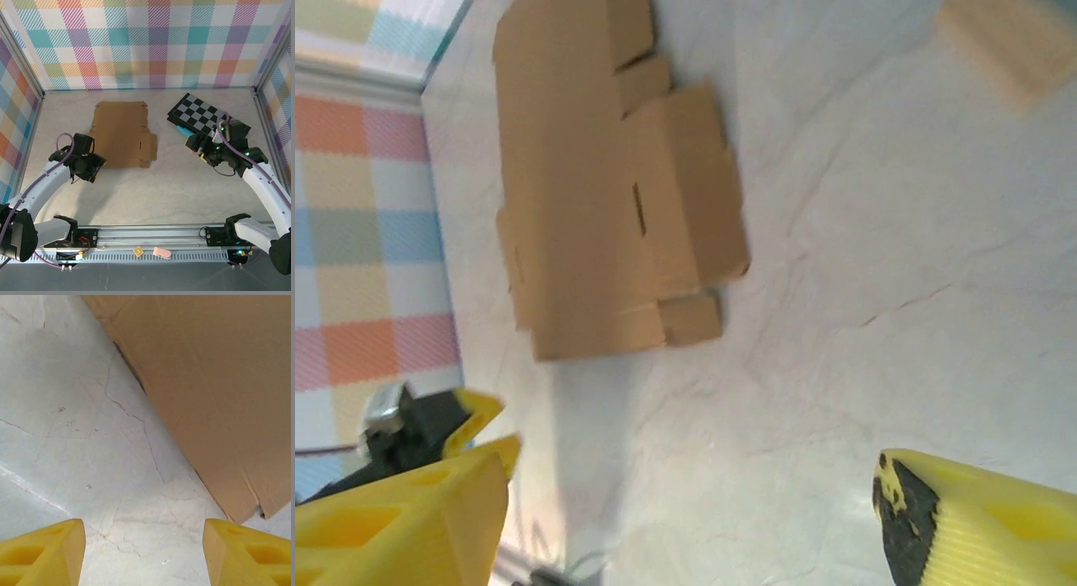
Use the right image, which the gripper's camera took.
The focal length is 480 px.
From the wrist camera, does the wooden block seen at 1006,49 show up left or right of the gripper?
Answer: Going by the photo, right.
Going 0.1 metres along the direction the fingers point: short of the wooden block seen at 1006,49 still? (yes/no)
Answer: yes
